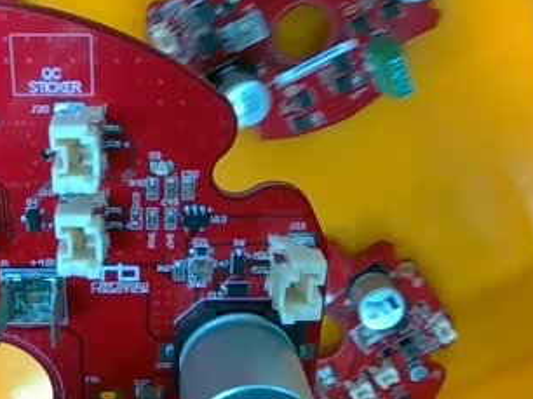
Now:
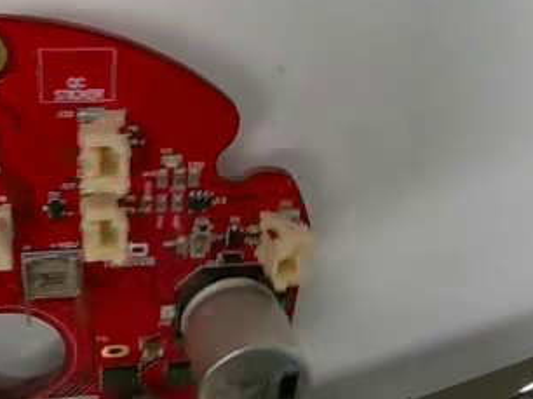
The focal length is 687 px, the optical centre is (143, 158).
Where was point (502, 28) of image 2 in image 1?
out of view
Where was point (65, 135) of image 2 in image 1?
moved
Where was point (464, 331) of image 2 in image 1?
out of view
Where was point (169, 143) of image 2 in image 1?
moved
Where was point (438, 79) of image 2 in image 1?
out of view
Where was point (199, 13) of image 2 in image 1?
out of view
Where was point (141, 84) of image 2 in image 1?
moved
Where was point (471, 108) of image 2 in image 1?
out of view
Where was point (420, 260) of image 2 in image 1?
out of view
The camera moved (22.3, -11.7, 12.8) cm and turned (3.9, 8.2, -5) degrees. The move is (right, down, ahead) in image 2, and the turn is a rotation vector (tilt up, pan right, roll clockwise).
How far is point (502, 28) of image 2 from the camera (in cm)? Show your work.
Match in image 1: out of view, so can't triangulate
Depth ≈ 10.6 cm
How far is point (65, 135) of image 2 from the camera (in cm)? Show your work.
Match in image 1: it moved, so can't triangulate
Depth ≈ 8.9 cm
